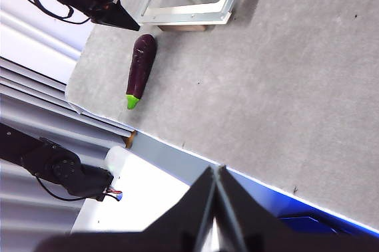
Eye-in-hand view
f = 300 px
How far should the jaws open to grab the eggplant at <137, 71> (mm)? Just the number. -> 43
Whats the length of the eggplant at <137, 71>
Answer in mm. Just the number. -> 162
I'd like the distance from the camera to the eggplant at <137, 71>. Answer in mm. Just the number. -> 640
